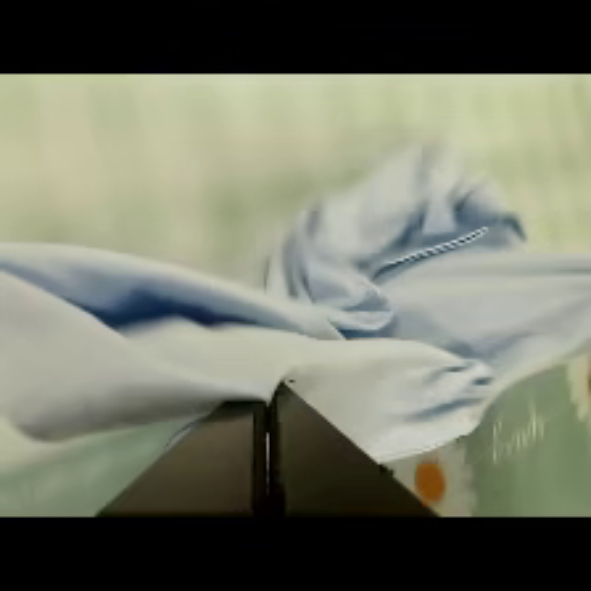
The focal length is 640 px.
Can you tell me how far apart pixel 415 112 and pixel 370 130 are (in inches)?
2.83

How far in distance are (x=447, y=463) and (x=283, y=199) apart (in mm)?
292

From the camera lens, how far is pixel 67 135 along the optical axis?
44.3 cm

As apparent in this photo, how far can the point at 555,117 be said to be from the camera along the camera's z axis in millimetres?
816

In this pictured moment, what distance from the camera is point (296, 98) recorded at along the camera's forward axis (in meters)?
0.564

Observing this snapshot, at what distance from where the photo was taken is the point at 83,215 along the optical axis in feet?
1.464

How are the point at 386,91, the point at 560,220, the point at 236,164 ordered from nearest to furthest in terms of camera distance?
the point at 236,164 < the point at 386,91 < the point at 560,220

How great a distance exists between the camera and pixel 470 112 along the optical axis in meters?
0.711

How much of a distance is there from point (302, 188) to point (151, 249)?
6.19 inches

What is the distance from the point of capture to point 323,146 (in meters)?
0.579

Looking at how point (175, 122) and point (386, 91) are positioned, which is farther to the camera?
point (386, 91)

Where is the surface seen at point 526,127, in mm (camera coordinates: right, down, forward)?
(306, -217, 772)

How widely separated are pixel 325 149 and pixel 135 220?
0.203 metres

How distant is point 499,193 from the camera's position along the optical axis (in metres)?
0.721

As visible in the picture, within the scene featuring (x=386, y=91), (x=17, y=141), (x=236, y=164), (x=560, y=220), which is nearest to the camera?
(x=17, y=141)

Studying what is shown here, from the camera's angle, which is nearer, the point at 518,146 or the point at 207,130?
the point at 207,130

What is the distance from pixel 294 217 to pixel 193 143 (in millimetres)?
108

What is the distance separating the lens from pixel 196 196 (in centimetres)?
49.9

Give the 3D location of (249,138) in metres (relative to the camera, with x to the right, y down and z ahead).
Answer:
(-0.022, -0.140, 0.532)

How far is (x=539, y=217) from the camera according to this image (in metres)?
0.756

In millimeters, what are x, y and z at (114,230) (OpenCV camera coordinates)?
(-116, -54, 458)

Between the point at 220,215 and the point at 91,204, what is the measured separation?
0.105 meters
